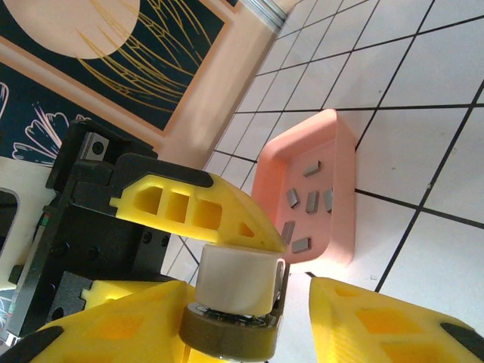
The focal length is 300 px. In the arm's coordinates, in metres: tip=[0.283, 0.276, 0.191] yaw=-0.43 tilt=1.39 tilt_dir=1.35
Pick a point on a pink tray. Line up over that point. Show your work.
Pink tray: pixel (323, 139)
Going straight down, the gripper lands at: (248, 294)
Error right in the picture ≈ -0.031 m (as if seen from straight overhead; perspective puts the point's pixel right of the landing spot)
Error up in the picture ≈ 0.274 m
Picture right, in the arm's axes = (cos(yaw), sin(yaw)) = (cos(-0.43), sin(-0.43)) = (0.909, -0.417)
Picture up, in the arm's axes = (-sin(yaw), cos(yaw)) = (0.417, 0.909)
Move = error right · picture right + error up · picture up = -0.031 · (0.909, -0.417) + 0.274 · (0.417, 0.909) = (0.086, 0.262) m
Target = tip + move = (0.283, 0.276) + (0.086, 0.262) = (0.369, 0.538) m
Length of the move = √(0.086² + 0.262²) = 0.276 m
Lined up before moving (within 0.02 m)? 0.276 ≥ 0.02, so no
